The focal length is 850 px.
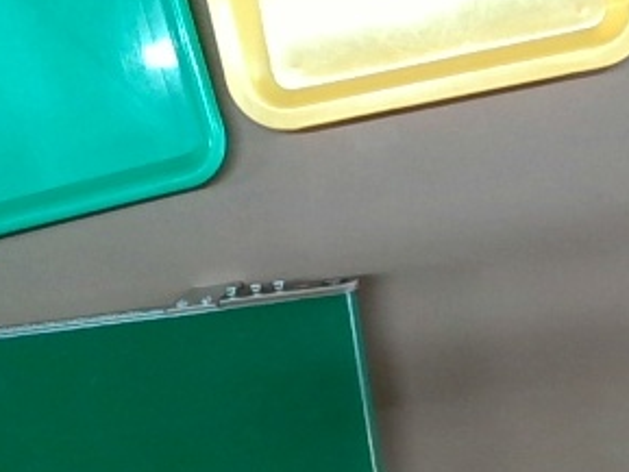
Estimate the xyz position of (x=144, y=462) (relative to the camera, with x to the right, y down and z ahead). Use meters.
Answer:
(-0.102, 0.139, 0.532)

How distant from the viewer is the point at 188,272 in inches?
22.90

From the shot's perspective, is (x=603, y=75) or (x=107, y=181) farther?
(x=107, y=181)

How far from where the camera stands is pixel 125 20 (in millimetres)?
560

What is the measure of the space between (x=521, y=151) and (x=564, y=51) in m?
0.07

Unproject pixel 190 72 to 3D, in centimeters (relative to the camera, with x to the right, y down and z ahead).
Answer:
(-7.6, -10.2, 54.4)

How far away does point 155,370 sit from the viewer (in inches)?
20.52

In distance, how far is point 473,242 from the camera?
0.55m

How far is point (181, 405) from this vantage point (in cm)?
52.3

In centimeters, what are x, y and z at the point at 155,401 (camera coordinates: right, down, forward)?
(-9.4, 10.0, 52.4)

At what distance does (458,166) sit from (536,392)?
16.3cm

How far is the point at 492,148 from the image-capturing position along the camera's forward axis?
0.54 m

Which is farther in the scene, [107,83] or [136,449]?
[107,83]

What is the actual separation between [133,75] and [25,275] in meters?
0.16

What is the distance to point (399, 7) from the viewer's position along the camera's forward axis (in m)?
0.53

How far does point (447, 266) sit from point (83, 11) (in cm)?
28.6

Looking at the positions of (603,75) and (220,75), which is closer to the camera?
(603,75)

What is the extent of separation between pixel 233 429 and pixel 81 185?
0.19 metres

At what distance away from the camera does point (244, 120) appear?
558mm

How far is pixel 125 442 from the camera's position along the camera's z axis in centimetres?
53.2

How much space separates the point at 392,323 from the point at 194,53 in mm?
215
